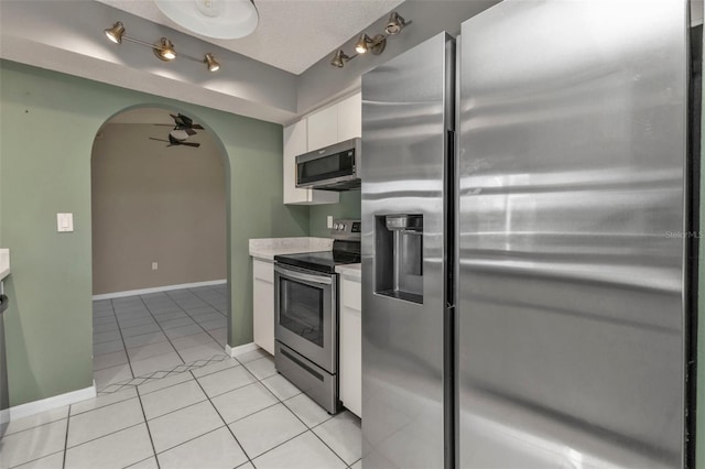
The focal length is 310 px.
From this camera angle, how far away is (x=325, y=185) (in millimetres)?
2443

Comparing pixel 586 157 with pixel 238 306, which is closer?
pixel 586 157

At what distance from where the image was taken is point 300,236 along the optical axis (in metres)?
3.34

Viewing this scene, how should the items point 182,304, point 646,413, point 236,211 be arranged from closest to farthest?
1. point 646,413
2. point 236,211
3. point 182,304

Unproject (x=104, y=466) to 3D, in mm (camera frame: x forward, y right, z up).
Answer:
(1546, -1232, -1150)

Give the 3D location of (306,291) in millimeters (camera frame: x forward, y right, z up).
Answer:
(2170, -318, -395)

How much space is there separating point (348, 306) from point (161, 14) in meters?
2.19

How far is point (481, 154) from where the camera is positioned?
3.13 feet

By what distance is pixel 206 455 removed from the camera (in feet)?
5.34

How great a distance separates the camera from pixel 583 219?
0.77 metres

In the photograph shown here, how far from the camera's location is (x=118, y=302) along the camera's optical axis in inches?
179

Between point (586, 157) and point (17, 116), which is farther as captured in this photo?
point (17, 116)

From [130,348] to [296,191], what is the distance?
7.17 feet

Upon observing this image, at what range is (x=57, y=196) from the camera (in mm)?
2062

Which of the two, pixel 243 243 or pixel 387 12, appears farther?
pixel 243 243

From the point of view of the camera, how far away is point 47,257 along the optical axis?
2041mm

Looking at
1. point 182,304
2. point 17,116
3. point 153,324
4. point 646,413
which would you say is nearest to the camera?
point 646,413

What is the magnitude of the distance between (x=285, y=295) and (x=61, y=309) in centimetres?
148

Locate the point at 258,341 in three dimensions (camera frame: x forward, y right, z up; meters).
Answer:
(2.85, -0.86, -0.98)

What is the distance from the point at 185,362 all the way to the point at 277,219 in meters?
1.50

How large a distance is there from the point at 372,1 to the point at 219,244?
493 cm

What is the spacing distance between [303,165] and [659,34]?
215 cm

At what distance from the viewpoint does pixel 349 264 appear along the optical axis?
6.48 ft
